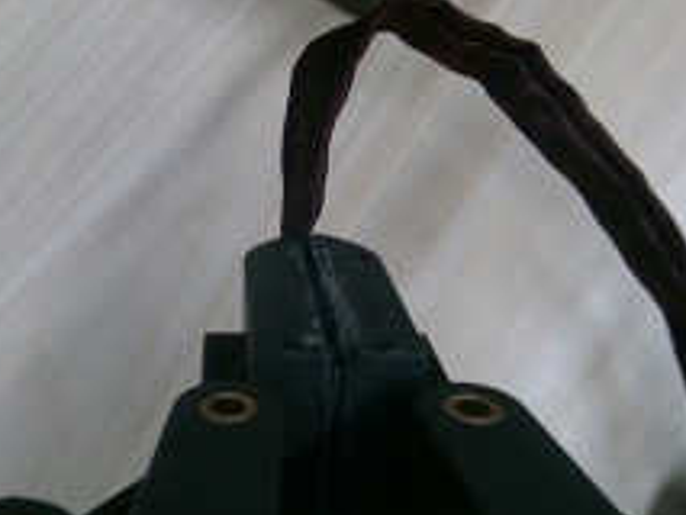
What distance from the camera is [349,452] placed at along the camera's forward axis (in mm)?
82

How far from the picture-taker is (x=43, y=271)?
16.5cm

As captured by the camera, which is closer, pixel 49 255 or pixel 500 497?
pixel 500 497

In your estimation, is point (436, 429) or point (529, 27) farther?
point (529, 27)

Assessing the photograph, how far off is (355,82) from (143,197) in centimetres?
6.3

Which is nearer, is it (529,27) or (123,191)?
(123,191)

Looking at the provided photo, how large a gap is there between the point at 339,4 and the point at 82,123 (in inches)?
2.94

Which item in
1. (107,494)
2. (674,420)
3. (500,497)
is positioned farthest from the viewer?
(674,420)

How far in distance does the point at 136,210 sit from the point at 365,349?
0.11 meters

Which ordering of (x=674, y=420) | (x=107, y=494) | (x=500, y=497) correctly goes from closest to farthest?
(x=500, y=497) < (x=107, y=494) < (x=674, y=420)

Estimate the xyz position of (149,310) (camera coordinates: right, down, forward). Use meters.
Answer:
(-0.047, 0.013, 0.167)

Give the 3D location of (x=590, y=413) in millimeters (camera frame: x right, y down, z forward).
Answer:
(59, 38, 178)

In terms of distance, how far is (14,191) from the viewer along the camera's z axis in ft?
0.55

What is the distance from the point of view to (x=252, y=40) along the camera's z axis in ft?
0.60

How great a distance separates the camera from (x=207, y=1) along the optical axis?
183mm

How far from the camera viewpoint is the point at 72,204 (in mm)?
169

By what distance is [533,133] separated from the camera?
0.602 ft

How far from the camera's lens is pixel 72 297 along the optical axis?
0.540ft

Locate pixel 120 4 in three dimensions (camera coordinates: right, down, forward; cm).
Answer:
(-5.9, -6.7, 17.9)

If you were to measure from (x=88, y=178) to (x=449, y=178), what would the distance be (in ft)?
0.30

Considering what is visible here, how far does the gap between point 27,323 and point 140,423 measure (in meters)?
0.04

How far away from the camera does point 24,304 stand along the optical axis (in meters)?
0.16
